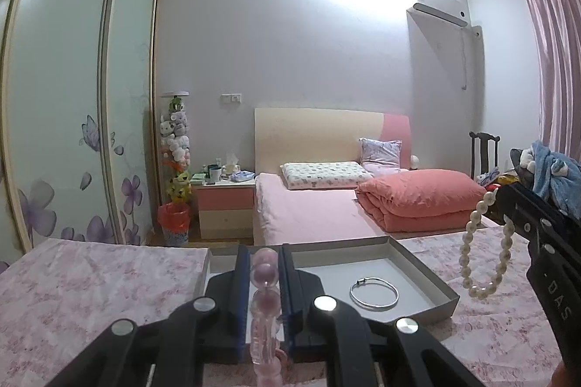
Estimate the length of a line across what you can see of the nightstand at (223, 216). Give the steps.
Physical size ≈ 47.2 cm
Endpoints: (223, 179), (224, 238)
Size in the image = √((224 − 223)² + (238 − 179)²) = 59 px
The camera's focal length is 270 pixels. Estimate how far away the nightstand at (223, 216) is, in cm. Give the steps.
Distance from the camera = focal length × physical size ÷ size in the image = 270 × 47.2 ÷ 59 = 216.0 cm
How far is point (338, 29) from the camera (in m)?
2.083
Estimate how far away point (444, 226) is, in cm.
117.5
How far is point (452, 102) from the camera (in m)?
2.305
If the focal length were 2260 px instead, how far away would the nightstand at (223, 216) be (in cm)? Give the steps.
Distance from the camera = focal length × physical size ÷ size in the image = 2260 × 47.2 ÷ 59 = 1808.0 cm
